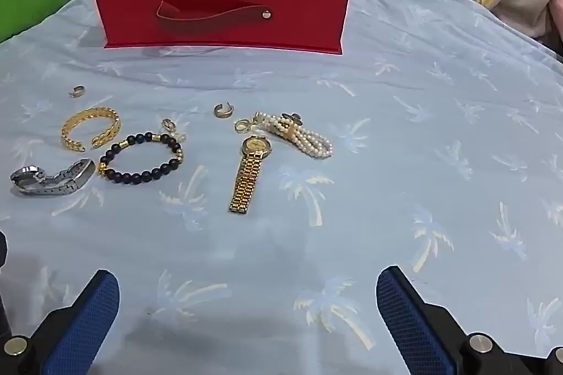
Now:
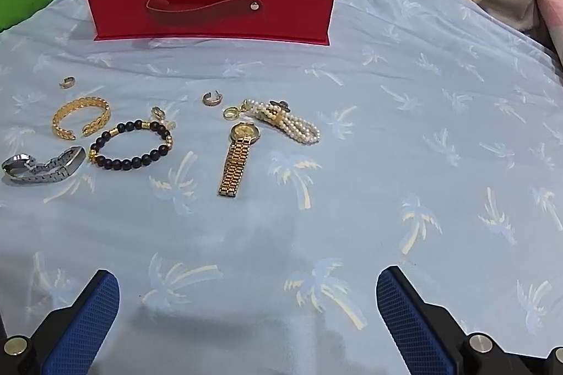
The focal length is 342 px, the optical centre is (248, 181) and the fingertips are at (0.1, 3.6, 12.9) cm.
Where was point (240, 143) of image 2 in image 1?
[251, 157]
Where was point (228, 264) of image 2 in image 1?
[237, 281]
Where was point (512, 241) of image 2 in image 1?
[523, 257]
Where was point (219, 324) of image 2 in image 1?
[227, 342]
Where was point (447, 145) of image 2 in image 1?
[459, 158]
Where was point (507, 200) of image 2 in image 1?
[518, 215]
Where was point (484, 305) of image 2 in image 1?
[493, 321]
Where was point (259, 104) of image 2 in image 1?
[271, 117]
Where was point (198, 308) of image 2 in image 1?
[205, 324]
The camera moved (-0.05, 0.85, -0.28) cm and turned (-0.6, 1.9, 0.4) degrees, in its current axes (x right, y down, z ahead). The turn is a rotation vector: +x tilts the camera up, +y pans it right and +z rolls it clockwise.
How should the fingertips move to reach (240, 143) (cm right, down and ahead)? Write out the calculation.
In image 1: (251, 157)
Lens distortion: small
Without the rotation = (251, 157) rotated by (0.6, -1.9, -0.4) degrees = (239, 153)
Disparity in y = 153 - 143 = 10 px
Pixels from centre = 153 - 181 = -28 px
Depth = (focal length * move down - pixels from centre * move ahead) / disparity = (342 * 0.85 - (-28) * (-0.28)) / 10 = (290.7 - 7.84) / 10 = 282.86 / 10 = 28.3 cm
Right of the camera = (x - centre x) * depth / focal length = (240 - 248) * 28.3 / 342 = -0.7 cm
Down from the camera = (y - centre y) * depth / focal length = (143 - 181) * 28.3 / 342 = -3.1 cm
From the fingertips = (right, down, depth) - fingertips = (-0.7, -3.1, 28.3) - (0.1, 3.6, 12.9) = (-0.8, -6.7, 15.4) cm
Between the fingers? no
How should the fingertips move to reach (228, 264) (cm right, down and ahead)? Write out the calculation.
In image 1: (237, 281)
Lens distortion: too large to triangulate
Estimated depth ≈ 20.7 cm
Right of the camera = (x - centre x) * depth / focal length = (228 - 248) * 20.7 / 342 = -1.2 cm
Down from the camera = (y - centre y) * depth / focal length = (264 - 181) * 20.7 / 342 = 5.0 cm
From the fingertips = (right, down, depth) - fingertips = (-1.2, 5.0, 20.7) - (0.1, 3.6, 12.9) = (-1.3, 1.4, 7.8) cm
Between the fingers? no
